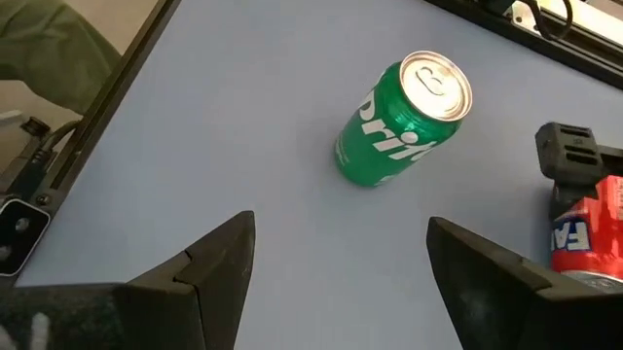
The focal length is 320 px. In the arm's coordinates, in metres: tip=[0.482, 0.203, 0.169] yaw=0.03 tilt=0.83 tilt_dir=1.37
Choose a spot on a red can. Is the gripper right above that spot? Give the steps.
Red can: pixel (587, 232)
Where the gripper would land: (277, 281)
Offset right in the image: about 0.274 m
Offset up in the image: about 0.043 m
Image right, in the arm's axes = (cos(yaw), sin(yaw)) = (cos(0.03), sin(0.03)) = (1.000, 0.030)
Image up, in the arm's axes = (-sin(yaw), cos(yaw)) = (-0.030, 1.000)
Move = offset right * image right + offset up * image up = 0.274 * (1.000, 0.030) + 0.043 * (-0.030, 1.000) = (0.273, 0.051) m
Goal = tip + move = (0.482, 0.203) + (0.273, 0.051) = (0.755, 0.254) m
Length of the move = sqrt(0.273^2 + 0.051^2) = 0.278 m
Lined up (within 0.02 m)? 0.278 >= 0.02, so no
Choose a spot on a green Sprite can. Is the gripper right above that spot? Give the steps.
Green Sprite can: pixel (414, 108)
Where the gripper would land: (277, 281)
Offset right in the image: about 0.064 m
Offset up in the image: about 0.092 m
Image right, in the arm's axes = (cos(yaw), sin(yaw)) = (cos(0.03), sin(0.03)) = (1.000, 0.030)
Image up, in the arm's axes = (-sin(yaw), cos(yaw)) = (-0.030, 1.000)
Move = offset right * image right + offset up * image up = 0.064 * (1.000, 0.030) + 0.092 * (-0.030, 1.000) = (0.061, 0.094) m
Goal = tip + move = (0.482, 0.203) + (0.061, 0.094) = (0.543, 0.297) m
Length of the move = sqrt(0.061^2 + 0.094^2) = 0.112 m
Lined up (within 0.02 m)? 0.112 >= 0.02, so no
